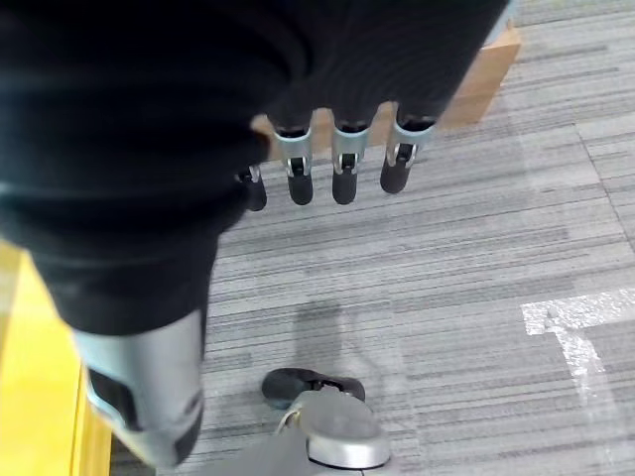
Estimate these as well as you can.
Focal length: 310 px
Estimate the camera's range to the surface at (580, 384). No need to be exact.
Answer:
Around 47 centimetres.
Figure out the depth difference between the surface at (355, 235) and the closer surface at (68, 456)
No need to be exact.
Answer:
Around 22 centimetres.
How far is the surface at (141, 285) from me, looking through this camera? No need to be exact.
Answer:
Around 6 centimetres.
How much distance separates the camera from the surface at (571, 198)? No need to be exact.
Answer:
Around 55 centimetres.
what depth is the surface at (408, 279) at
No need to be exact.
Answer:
Around 55 centimetres.
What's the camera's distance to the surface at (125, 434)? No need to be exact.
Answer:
Around 8 centimetres.
